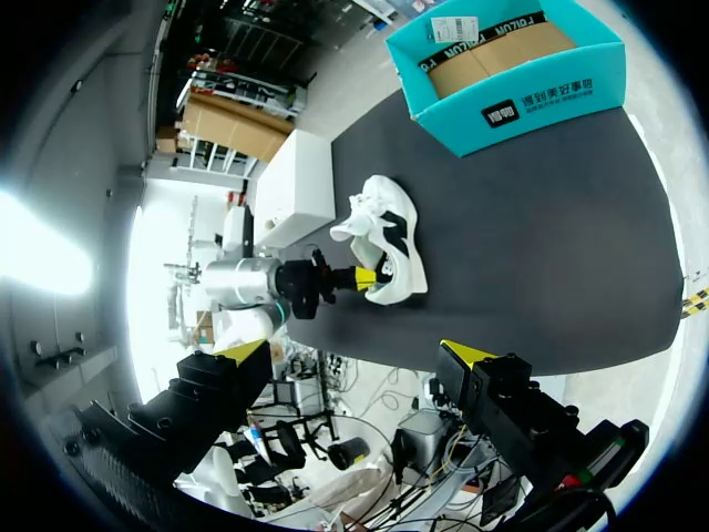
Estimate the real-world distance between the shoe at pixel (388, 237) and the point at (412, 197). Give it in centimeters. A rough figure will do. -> The distance is about 13 cm.
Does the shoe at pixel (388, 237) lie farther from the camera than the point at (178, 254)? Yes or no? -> No.
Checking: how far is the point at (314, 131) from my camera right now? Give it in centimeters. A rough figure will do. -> It's about 257 cm away.
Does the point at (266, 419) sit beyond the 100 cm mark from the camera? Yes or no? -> Yes.
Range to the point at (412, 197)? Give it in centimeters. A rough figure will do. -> Approximately 49 cm.
